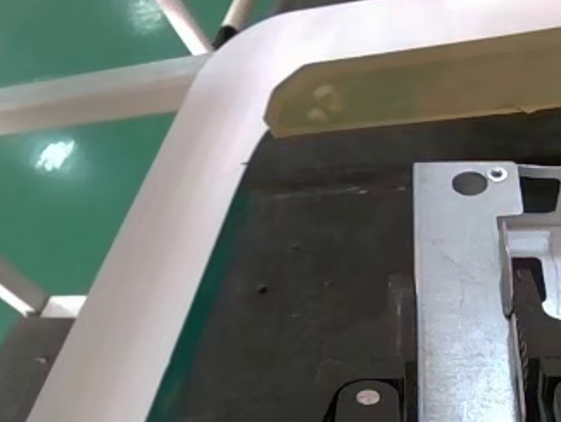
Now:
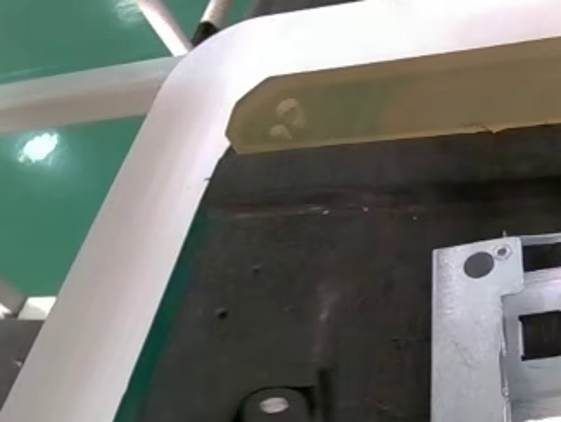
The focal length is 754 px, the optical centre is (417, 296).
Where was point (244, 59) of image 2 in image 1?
[275, 52]
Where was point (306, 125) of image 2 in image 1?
[342, 109]
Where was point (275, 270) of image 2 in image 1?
[314, 247]
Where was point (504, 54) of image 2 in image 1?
[536, 40]
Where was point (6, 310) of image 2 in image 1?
[29, 308]
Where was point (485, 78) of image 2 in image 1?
[518, 63]
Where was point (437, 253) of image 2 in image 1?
moved
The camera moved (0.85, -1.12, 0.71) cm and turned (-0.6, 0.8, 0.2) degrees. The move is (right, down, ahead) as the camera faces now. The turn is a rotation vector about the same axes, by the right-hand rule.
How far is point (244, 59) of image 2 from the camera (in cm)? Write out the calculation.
In image 1: (275, 52)
Lens distortion: small
Without the rotation = (275, 52) rotated by (0.6, -0.8, -0.2) degrees = (263, 43)
Disparity in x = 263 - 244 = 19 px
Pixels from centre = 263 - 417 = -154 px
Depth = (focal length * move right - pixels from centre * move ahead) / disparity = (754 * 0.85 - (-154) * 0.71) / 19 = (640.9 - (-109.34)) / 19 = 750.24 / 19 = 39.5 cm
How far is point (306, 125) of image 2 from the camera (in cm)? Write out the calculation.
In image 1: (342, 109)
Lens distortion: small
Without the rotation = (342, 109) rotated by (0.6, -0.8, -0.2) degrees = (330, 101)
Disparity in x = 330 - 306 = 24 px
Pixels from centre = 330 - 417 = -87 px
Depth = (focal length * move right - pixels from centre * move ahead) / disparity = (754 * 0.85 - (-87) * 0.71) / 24 = (640.9 - (-61.77)) / 24 = 702.67 / 24 = 29.3 cm
